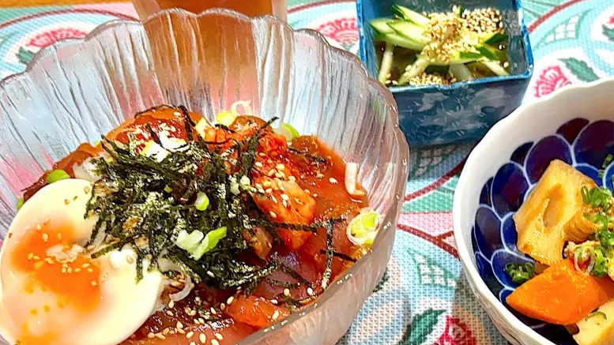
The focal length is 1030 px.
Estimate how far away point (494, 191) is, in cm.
42.3
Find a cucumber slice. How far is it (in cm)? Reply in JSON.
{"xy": [398, 40], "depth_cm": 47.1}
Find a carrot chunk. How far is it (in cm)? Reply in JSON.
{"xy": [562, 294], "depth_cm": 38.2}
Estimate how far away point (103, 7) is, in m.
0.528
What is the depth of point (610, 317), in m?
0.382
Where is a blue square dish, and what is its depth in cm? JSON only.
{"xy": [457, 98], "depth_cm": 43.5}
